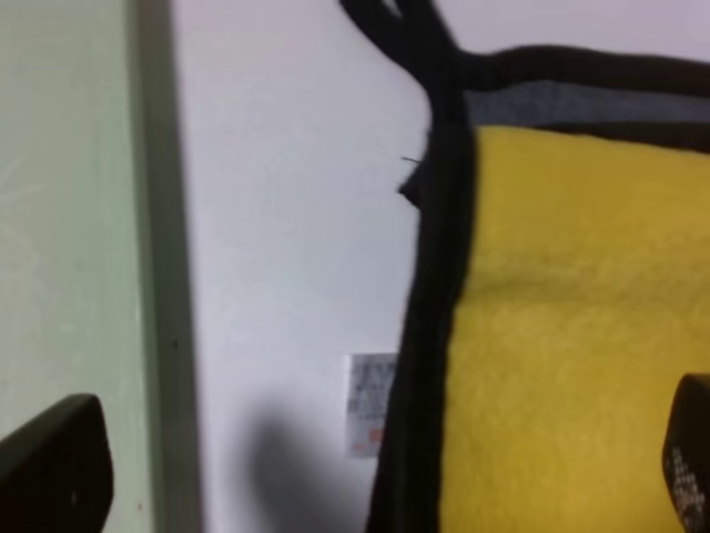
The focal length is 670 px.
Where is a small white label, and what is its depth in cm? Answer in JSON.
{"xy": [372, 405], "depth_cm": 17.5}
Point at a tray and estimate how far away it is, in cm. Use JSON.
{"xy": [67, 222], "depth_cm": 19.1}
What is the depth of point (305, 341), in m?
0.179
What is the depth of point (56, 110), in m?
0.196
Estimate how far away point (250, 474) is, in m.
0.177
